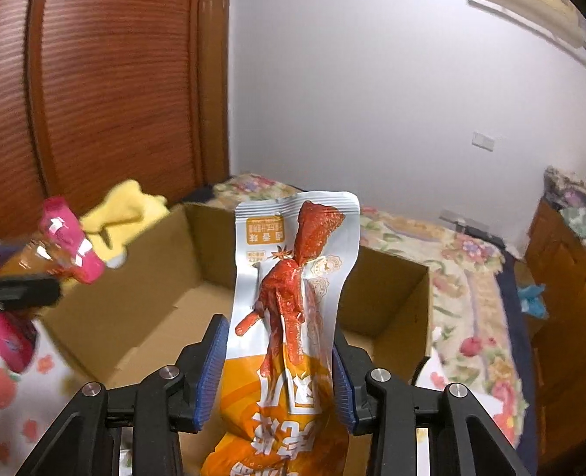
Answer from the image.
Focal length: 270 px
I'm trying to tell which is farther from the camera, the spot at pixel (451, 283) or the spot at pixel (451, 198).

The spot at pixel (451, 198).

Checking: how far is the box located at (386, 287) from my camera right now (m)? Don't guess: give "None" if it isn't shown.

0.265m.

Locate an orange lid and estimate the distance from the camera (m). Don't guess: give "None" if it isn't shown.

None

